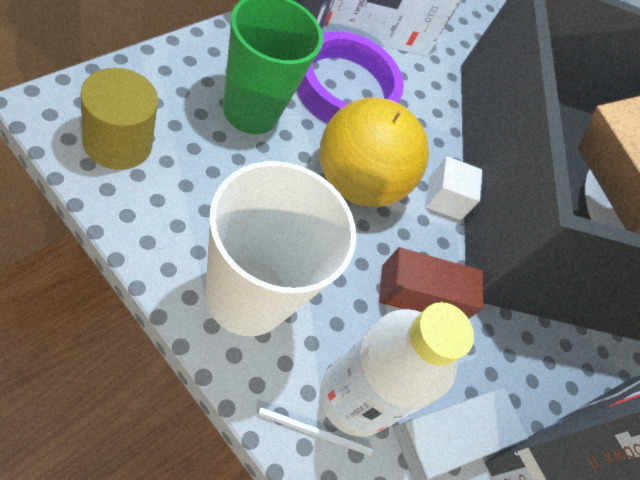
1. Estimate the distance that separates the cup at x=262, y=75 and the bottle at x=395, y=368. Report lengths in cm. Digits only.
22.7
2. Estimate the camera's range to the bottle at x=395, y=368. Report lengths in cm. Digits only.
33.0
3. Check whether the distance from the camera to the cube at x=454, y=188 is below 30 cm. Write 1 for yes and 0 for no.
0
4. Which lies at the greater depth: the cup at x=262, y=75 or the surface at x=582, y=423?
cup at x=262, y=75
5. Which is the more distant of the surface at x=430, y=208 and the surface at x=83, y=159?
surface at x=430, y=208
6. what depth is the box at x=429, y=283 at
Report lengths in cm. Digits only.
44.6
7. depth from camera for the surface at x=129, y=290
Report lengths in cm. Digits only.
41.3
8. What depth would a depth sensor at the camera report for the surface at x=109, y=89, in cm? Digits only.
41.8
